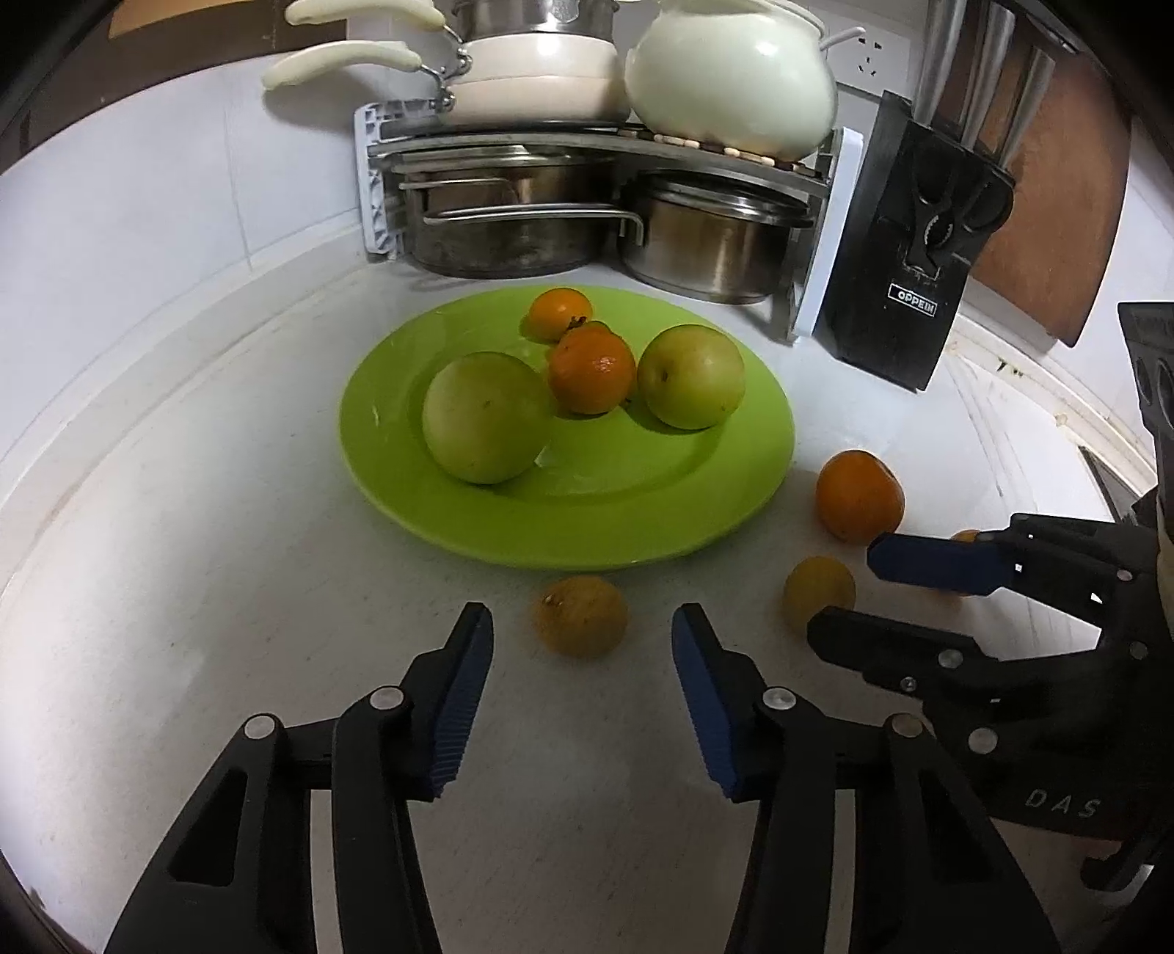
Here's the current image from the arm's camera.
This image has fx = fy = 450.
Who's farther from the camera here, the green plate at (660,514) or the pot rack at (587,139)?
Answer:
The pot rack.
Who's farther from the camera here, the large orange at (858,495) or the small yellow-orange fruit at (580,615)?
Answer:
The large orange.
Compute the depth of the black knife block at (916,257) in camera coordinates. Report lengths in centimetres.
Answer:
About 21.7 cm.
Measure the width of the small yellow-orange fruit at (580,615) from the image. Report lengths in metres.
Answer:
About 0.029 m.
